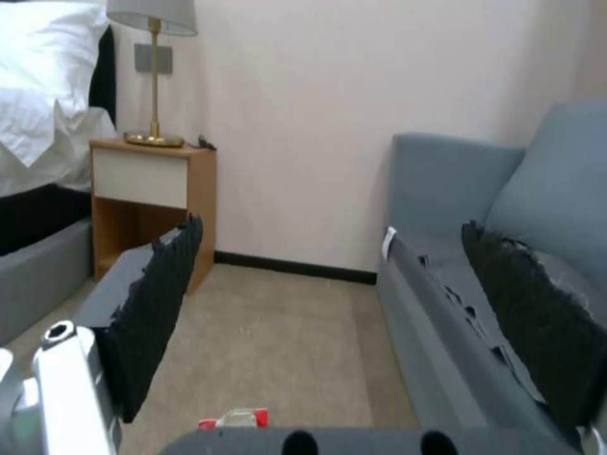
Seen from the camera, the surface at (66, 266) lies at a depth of 110.2 cm.
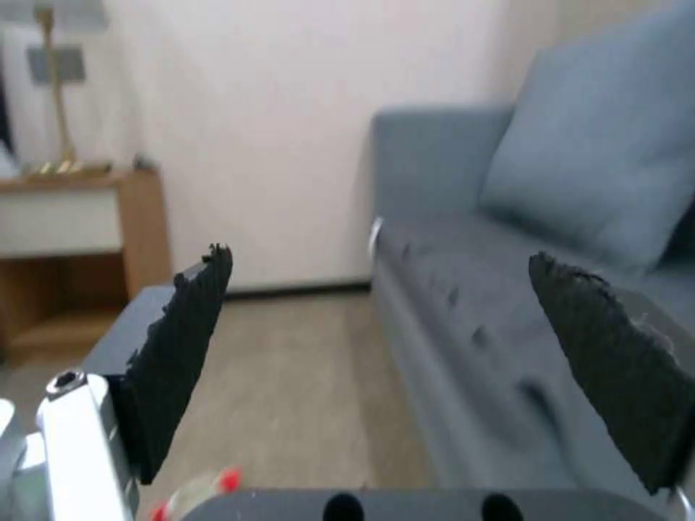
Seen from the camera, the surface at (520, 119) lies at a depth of 114.2 cm.
